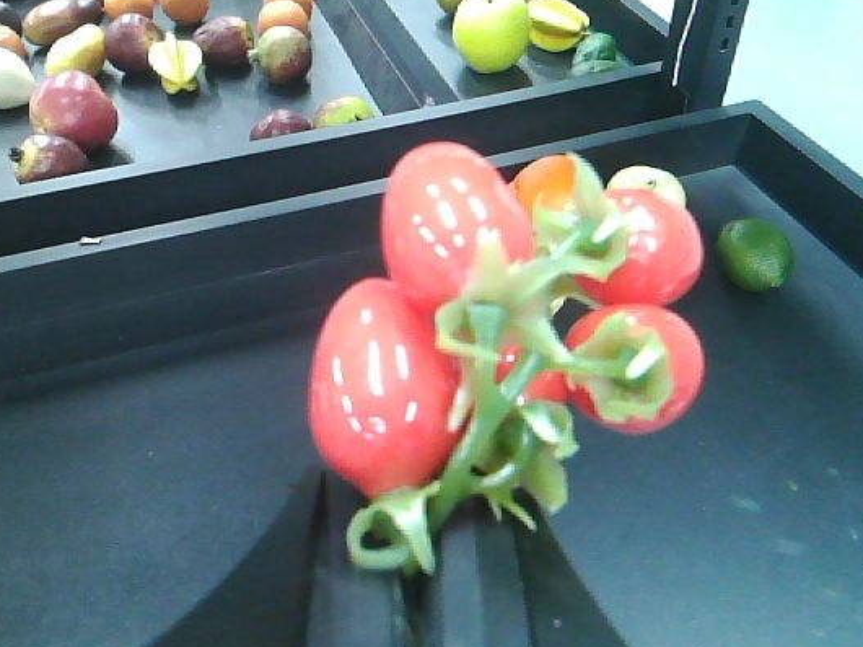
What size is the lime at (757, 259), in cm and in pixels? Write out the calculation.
Real span ≈ 7.6 cm
Edge pixels: (747, 218), (765, 290)
Apparent span = √((765 − 747)² + (290 − 218)²) = 74 px
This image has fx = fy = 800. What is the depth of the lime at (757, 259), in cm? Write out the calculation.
Depth = focal length × real span ÷ apparent span = 800 × 7.6 ÷ 74 = 82.2 cm
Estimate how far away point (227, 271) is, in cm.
84.5
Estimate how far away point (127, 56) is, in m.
1.156
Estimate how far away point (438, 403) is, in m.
0.100
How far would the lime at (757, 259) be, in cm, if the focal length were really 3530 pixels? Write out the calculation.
Depth = focal length × real span ÷ apparent span = 3530 × 7.6 ÷ 74 = 362.5 cm
